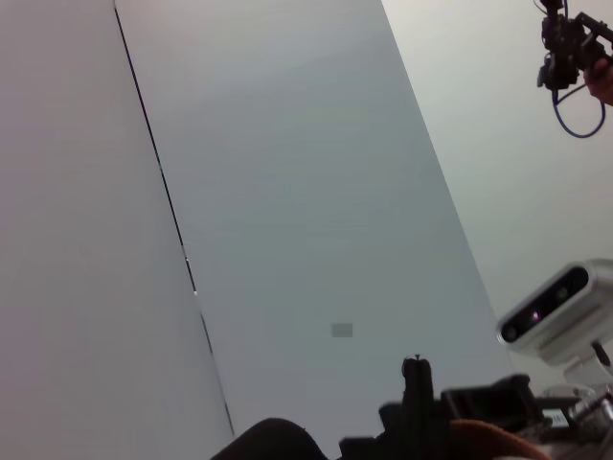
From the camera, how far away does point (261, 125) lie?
93.5 cm

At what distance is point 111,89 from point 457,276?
598 mm

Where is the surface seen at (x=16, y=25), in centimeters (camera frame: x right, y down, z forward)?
(-35.7, -26.2, 74.2)

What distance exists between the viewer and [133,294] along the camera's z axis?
77.9 cm

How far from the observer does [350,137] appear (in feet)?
2.94

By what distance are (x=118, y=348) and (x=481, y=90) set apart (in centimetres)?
109.8

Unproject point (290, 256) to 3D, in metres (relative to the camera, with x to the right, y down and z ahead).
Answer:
(-0.015, 0.037, 0.906)

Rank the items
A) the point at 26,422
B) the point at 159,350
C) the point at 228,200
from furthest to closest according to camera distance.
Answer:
1. the point at 228,200
2. the point at 159,350
3. the point at 26,422

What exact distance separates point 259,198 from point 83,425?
43.5cm

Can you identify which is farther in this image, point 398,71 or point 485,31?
point 485,31

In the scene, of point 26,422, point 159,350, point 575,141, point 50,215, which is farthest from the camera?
point 575,141

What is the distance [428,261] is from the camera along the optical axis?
0.85 meters

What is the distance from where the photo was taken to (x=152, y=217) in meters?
0.90

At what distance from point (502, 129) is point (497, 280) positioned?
0.37m

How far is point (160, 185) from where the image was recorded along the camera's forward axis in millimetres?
957

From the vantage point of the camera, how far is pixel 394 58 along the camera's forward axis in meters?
0.89

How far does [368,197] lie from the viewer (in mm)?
882

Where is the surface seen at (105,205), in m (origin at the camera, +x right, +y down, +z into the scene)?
(-0.261, -0.037, 0.789)

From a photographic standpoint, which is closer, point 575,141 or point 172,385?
point 172,385

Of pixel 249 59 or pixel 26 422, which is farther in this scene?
pixel 249 59

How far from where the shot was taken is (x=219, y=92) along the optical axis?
95.8 cm

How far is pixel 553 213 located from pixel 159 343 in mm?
1003

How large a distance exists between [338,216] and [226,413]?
35.1 centimetres
